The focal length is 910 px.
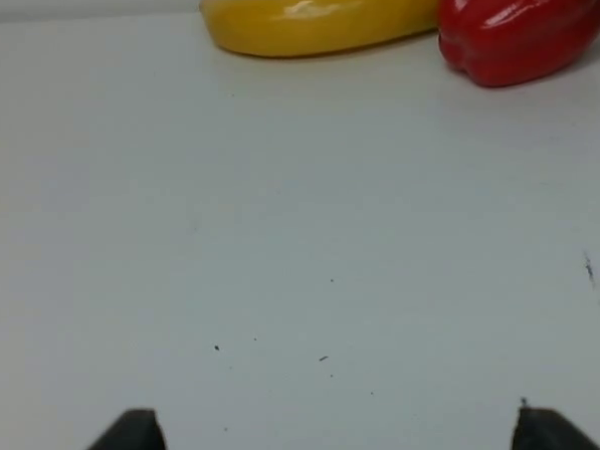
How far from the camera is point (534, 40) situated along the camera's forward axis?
44.3 centimetres

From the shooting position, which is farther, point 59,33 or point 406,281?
point 59,33

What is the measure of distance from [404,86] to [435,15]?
56 millimetres

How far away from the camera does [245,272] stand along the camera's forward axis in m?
0.369

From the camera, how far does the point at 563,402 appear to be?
0.308 m

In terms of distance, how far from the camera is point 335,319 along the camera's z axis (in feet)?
1.133

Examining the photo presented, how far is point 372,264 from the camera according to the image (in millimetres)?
369

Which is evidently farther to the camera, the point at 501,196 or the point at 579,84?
the point at 579,84

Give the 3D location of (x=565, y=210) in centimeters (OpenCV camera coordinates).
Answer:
(11.5, -0.6, 39.1)

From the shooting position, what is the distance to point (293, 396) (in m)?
0.317

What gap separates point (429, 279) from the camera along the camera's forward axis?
0.360m

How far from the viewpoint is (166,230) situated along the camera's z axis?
0.394 m

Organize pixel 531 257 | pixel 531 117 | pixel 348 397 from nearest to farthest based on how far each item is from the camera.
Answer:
pixel 348 397 < pixel 531 257 < pixel 531 117

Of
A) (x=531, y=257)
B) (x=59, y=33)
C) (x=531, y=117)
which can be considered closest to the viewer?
(x=531, y=257)

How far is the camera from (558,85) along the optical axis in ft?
1.546

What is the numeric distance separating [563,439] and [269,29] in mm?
408

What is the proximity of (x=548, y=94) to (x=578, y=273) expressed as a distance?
0.138 meters

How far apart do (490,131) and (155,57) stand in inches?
7.71

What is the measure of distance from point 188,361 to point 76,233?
0.314 ft

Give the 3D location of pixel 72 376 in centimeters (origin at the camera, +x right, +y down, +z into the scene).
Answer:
(-8.2, 5.5, 33.0)

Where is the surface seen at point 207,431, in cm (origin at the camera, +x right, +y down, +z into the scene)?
(-3.1, 7.0, 30.6)

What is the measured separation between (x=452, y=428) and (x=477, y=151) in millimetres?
166
